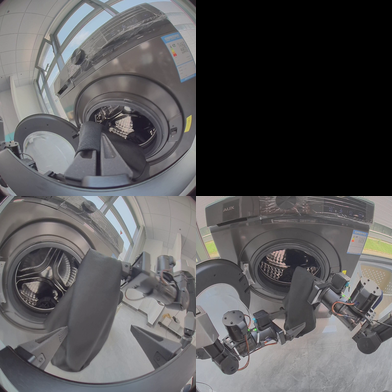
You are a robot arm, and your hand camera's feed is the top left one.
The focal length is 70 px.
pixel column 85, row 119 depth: 28.7 centimetres
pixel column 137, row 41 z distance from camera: 10.6 centimetres
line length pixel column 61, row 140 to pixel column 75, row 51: 38.9 centimetres
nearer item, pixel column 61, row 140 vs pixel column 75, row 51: Pixel column 75, row 51
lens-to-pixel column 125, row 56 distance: 13.4 centimetres
